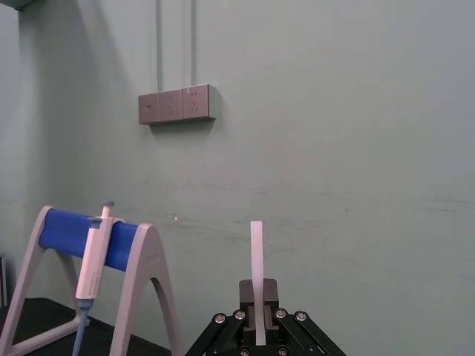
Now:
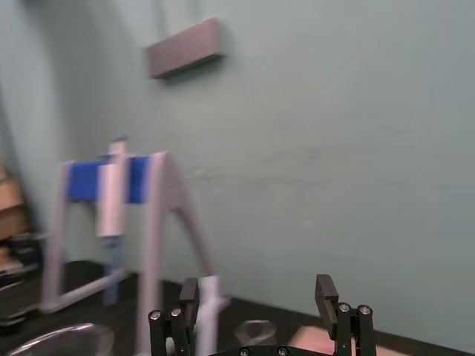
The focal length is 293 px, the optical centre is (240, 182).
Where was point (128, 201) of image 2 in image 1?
[107, 263]
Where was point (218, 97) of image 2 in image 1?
[203, 154]
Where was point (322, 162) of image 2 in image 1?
[292, 231]
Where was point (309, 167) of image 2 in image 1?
[280, 235]
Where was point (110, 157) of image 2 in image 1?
[96, 222]
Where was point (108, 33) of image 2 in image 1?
[105, 73]
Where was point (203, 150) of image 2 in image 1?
[182, 200]
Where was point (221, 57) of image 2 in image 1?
[211, 119]
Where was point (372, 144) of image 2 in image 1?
[338, 223]
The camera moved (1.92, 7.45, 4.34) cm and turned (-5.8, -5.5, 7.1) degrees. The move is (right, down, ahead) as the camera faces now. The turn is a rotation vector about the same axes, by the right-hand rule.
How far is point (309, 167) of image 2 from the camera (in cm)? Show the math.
Same point in image 1: (280, 235)
Lens distortion: small
Without the rotation = (280, 235) rotated by (5.8, 5.5, -7.1) degrees = (313, 198)
Disparity in y = 198 - 167 = 31 px
Pixels from centre = 198 - 182 = 16 px
Depth = (focal length × move down - pixels from centre × move ahead) / disparity = (293 × 7.45 - 16 × 4.34) / 31 = (2182.85 - 69.44) / 31 = 2113.41 / 31 = 68.2 cm
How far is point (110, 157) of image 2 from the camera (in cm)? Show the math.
Same point in image 1: (96, 222)
Lens distortion: small
Without the rotation = (96, 222) rotated by (5.8, 5.5, -7.1) degrees = (135, 206)
Disparity in y = 206 - 157 = 49 px
Pixels from centre = 206 - 182 = 24 px
Depth = (focal length × move down - pixels from centre × move ahead) / disparity = (293 × 7.45 - 24 × 4.34) / 49 = (2182.85 - 104.16) / 49 = 2078.69 / 49 = 42.4 cm
